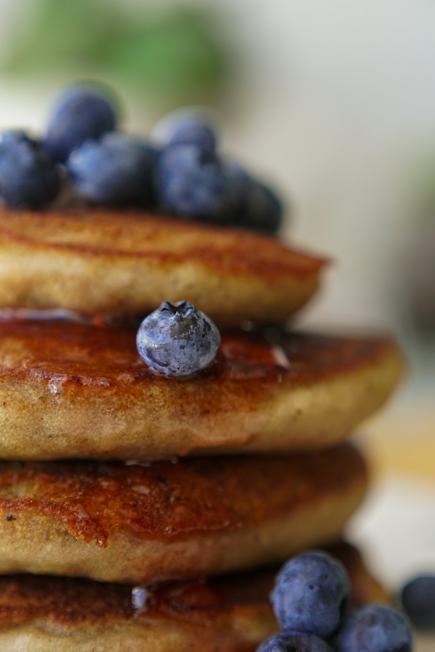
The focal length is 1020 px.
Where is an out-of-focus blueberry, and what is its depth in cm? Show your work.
Pixel: (113, 170)
Edges: (66, 169), (152, 171)
Size in the image = √((152 − 66)² + (171 − 169)²) = 86 px
Actual size ≈ 1.5 cm
Depth = focal length × actual size ÷ size in the image = 1020 × 1.5 ÷ 86 = 17.8 cm
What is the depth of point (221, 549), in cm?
16.4
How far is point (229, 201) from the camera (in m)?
0.18
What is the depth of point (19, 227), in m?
0.17
